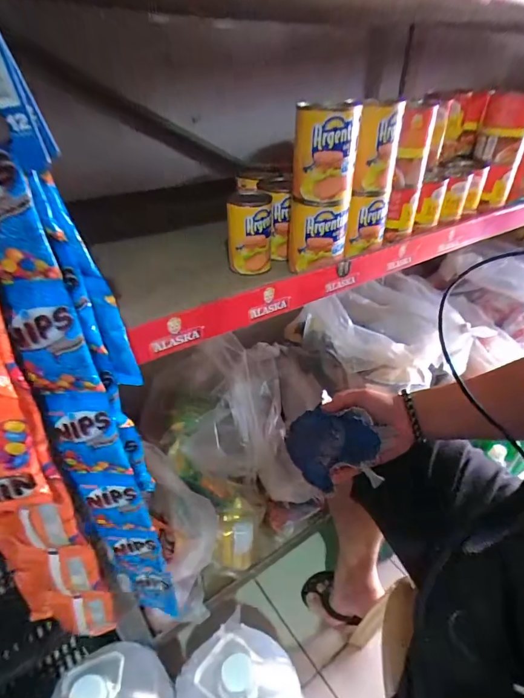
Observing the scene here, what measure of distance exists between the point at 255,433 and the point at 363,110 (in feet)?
1.771

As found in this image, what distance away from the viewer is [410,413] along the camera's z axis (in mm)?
533

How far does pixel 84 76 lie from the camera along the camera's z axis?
0.599 m

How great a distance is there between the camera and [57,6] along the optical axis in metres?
0.483

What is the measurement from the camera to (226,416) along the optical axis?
73.7cm

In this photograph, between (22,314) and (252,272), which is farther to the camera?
(252,272)

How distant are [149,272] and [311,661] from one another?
847mm

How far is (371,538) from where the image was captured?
745mm

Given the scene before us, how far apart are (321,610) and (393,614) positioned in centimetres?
41.5

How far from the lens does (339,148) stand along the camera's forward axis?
402 millimetres

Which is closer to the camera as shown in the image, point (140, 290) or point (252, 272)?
point (252, 272)

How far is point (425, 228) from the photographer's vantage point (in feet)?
1.832

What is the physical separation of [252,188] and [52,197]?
1.088 ft

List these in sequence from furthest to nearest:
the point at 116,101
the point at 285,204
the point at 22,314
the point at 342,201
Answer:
the point at 116,101, the point at 285,204, the point at 342,201, the point at 22,314

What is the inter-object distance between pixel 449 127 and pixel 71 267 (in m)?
0.580

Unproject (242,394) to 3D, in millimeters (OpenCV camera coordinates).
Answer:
(-36, 87, 757)

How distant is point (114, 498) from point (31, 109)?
29.8cm

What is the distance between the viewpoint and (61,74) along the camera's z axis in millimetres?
603

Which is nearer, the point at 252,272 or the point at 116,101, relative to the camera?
the point at 252,272

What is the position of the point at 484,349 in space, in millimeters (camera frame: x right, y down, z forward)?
(598, 2, 1066)

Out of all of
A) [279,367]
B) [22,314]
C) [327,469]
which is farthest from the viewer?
[279,367]

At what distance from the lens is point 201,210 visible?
845mm

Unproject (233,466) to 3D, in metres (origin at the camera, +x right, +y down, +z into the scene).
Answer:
(-0.051, 0.212, 0.721)
